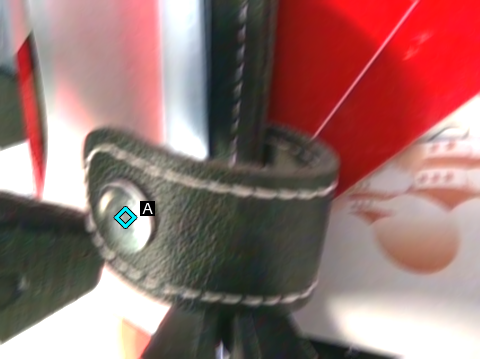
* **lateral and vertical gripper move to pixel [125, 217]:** 1.4 centimetres to the left / 3.4 centimetres up
